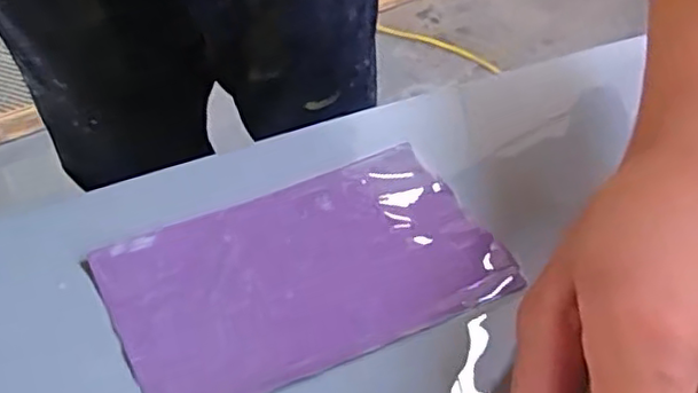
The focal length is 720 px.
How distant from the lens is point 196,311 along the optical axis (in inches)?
9.72

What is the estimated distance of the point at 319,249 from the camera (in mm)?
269

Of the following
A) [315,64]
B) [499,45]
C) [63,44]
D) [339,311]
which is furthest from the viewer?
[499,45]

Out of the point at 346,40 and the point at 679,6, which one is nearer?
the point at 679,6

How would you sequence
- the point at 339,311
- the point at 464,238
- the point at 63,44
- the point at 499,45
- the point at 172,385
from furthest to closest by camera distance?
the point at 499,45 → the point at 63,44 → the point at 464,238 → the point at 339,311 → the point at 172,385

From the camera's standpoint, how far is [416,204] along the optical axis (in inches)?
11.48

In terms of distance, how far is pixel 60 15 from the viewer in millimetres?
547

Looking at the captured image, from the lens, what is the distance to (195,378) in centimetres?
22.6

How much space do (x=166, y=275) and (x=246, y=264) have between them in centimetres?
2.9

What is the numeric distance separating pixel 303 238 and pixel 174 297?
0.053 meters

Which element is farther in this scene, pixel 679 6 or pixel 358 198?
pixel 358 198

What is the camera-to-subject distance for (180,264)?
25.9 centimetres

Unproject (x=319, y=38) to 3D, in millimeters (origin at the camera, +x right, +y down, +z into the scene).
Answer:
(-27, -143, 648)

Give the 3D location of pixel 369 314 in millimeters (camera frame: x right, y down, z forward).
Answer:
(7, 41, 251)

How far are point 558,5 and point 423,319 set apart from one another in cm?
168.4

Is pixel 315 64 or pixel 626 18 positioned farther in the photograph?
pixel 626 18

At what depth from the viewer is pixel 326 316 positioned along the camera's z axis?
24.8 cm

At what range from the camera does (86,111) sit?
68.5 centimetres

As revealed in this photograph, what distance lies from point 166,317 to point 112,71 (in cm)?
42.5

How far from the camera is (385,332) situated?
9.73 inches

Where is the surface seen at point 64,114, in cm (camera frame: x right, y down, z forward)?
(-29.0, -8.4, 71.6)

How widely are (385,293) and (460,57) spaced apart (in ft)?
4.881

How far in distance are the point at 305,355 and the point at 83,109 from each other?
52.9 cm
